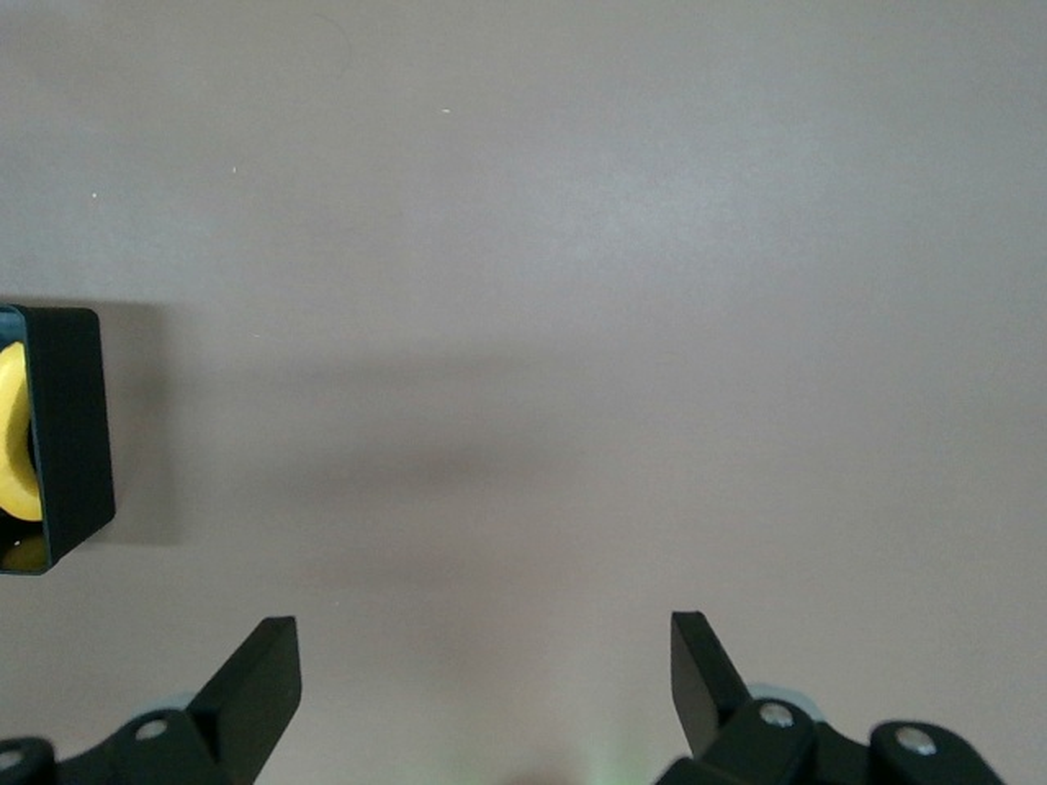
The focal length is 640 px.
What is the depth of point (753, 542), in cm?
63.7
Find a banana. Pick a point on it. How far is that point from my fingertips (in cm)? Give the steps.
Where the fingertips would meet: pixel (486, 625), depth ≈ 16.4 cm
Banana: pixel (13, 444), depth ≈ 57.1 cm
Forward = object depth - fingertip depth = 57.1 - 16.4 = 40.7 cm
Right of the fingertips ≈ -45.7 cm
Down from the fingertips ≈ -1.5 cm
Straight-line distance = √(forward² + right² + down²) = √(40.7² + (-45.7)² + (-1.5)²) = 61.2 cm
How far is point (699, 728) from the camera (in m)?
0.130
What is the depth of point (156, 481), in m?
0.653
